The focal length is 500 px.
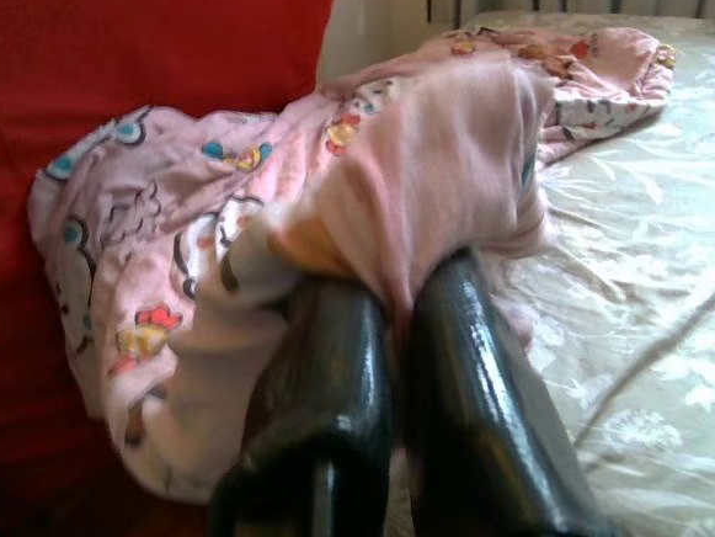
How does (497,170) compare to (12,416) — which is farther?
(12,416)

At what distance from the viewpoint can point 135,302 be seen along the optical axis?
0.593 m

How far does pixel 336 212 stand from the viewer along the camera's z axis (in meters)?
0.074

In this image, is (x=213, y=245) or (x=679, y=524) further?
(x=213, y=245)

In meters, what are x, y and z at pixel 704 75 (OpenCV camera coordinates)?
(0.718, -0.399, 1.016)

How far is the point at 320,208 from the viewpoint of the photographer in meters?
0.076

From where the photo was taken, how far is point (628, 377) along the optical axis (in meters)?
0.494

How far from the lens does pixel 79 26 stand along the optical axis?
0.651 m

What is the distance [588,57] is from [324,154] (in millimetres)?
688

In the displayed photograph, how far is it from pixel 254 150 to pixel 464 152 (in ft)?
2.495

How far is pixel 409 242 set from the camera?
73 millimetres

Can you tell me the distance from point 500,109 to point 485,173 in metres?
0.014

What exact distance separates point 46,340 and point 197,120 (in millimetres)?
454

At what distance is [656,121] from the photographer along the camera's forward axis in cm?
89.2

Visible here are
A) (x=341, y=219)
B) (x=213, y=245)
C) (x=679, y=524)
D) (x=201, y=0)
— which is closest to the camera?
(x=341, y=219)

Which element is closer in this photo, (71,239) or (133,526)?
(71,239)

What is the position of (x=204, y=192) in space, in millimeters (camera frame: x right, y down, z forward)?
(-228, -112, 734)

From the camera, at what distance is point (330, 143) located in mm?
873

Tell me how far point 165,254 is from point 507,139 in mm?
628

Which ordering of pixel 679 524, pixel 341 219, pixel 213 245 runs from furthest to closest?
pixel 213 245 → pixel 679 524 → pixel 341 219

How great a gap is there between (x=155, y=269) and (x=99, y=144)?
0.267m

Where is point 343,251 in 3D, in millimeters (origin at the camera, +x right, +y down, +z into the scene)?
(-2, -2, 72)

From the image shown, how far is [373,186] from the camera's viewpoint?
7.4 centimetres
